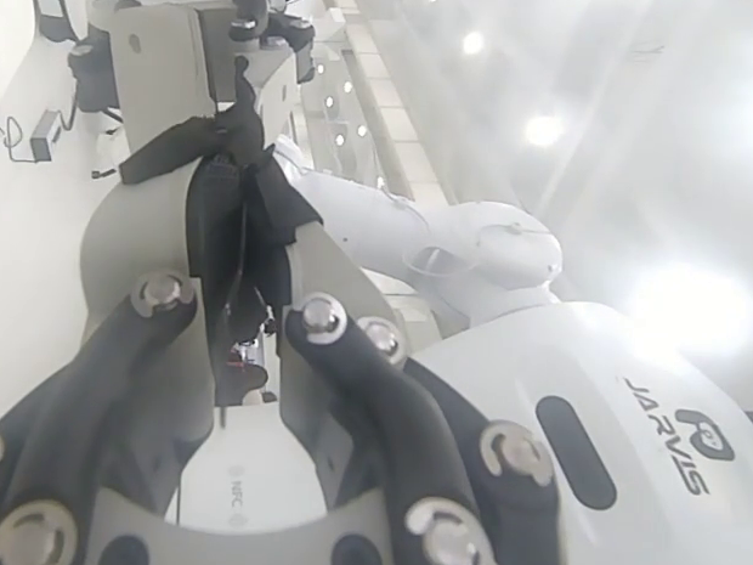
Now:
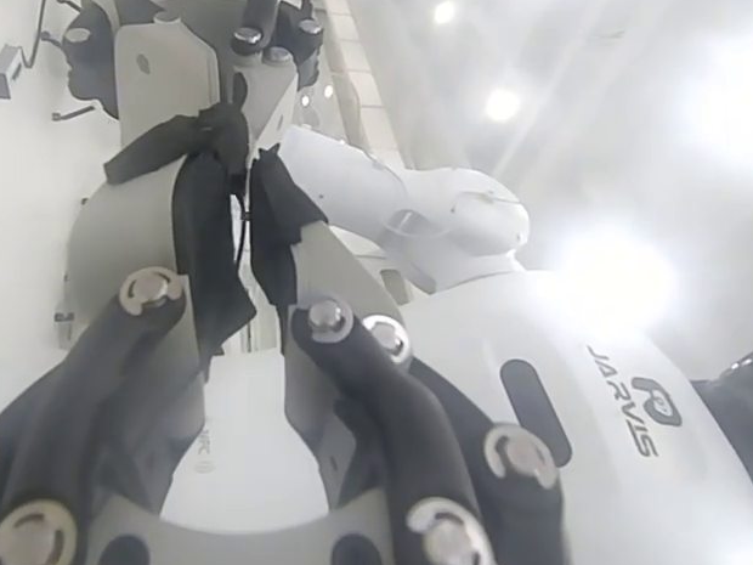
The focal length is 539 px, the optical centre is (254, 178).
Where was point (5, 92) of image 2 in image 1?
[46, 155]
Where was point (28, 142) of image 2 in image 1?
[69, 200]
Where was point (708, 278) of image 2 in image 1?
out of view
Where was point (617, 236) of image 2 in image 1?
[682, 259]
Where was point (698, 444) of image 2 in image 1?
out of view
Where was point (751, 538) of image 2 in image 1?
out of view
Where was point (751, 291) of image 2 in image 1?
out of view
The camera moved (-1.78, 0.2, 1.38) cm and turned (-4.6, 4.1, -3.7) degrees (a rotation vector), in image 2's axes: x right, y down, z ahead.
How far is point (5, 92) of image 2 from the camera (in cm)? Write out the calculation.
Match in image 1: (46, 155)
Lens distortion: small
With the camera's turn undone = (46, 155) rotated by (4.6, -4.1, 3.7) degrees = (2, 95)
Shift in x = 2 − 5 = -3 px, too small to triangulate
Estimated depth ≈ 240.4 cm
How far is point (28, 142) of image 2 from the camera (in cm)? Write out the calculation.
Match in image 1: (69, 200)
Lens distortion: small
With the camera's turn undone = (69, 200) rotated by (4.6, -4.1, 3.7) degrees = (25, 143)
Shift in x = 25 − 28 = -3 px, too small to triangulate
Estimated depth ≈ 273.9 cm
